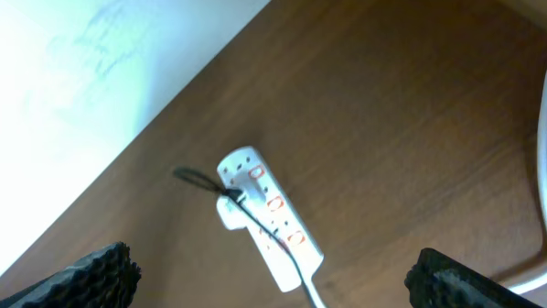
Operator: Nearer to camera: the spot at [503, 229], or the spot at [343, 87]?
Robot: The spot at [503, 229]
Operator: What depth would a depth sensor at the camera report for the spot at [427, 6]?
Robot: 39.6 cm
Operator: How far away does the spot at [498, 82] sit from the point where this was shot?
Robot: 34.2 cm
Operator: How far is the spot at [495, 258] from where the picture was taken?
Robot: 31.2 cm
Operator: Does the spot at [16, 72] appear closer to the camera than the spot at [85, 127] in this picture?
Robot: Yes
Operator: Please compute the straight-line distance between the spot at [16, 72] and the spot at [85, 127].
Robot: 14.1 cm
